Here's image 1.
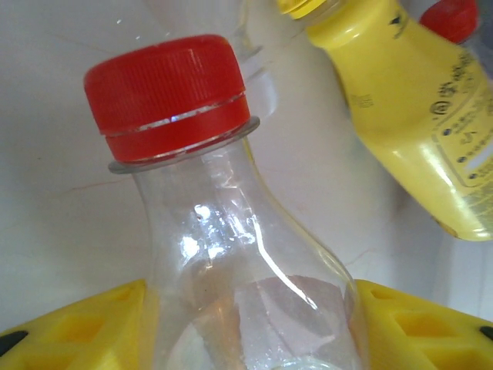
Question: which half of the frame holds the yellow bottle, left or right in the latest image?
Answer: right

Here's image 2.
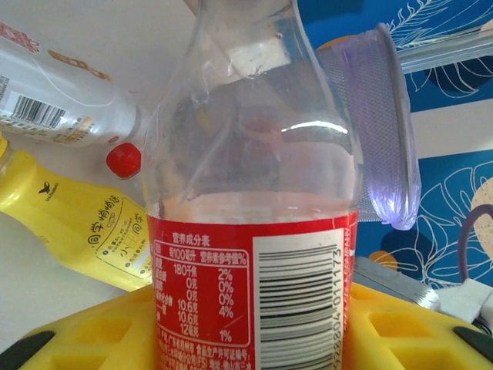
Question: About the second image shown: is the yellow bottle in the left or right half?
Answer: left

